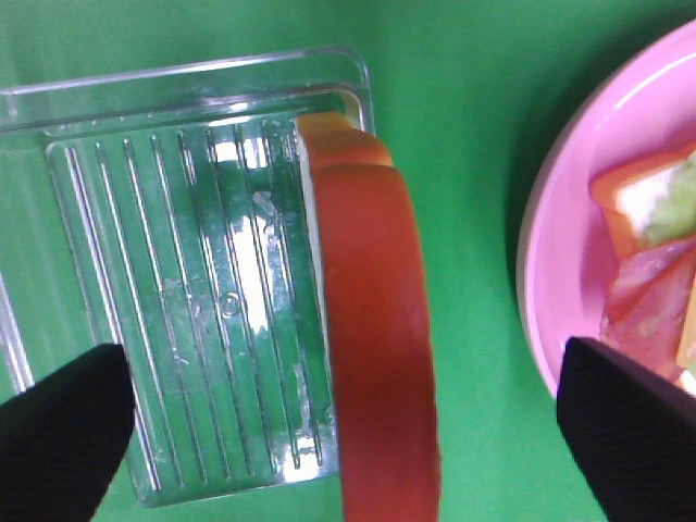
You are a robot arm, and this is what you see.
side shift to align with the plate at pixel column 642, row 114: Right 0.12 m
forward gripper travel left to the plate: 0.12 m
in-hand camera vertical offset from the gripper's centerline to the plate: Up 0.04 m
